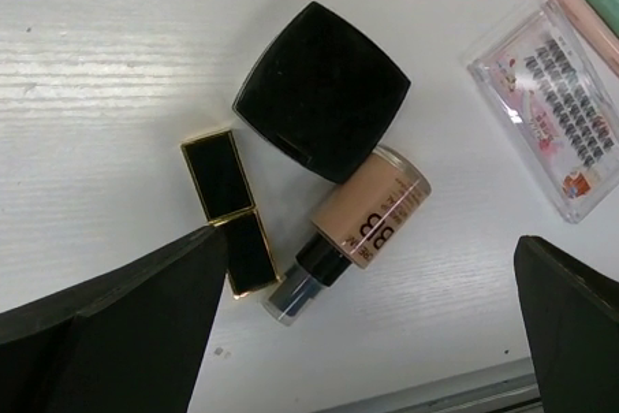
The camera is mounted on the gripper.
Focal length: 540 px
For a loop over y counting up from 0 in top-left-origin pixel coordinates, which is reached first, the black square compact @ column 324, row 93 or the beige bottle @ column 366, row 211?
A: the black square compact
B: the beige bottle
A: the black square compact
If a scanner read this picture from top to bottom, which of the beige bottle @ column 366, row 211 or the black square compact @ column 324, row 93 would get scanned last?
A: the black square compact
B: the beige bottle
B: the beige bottle
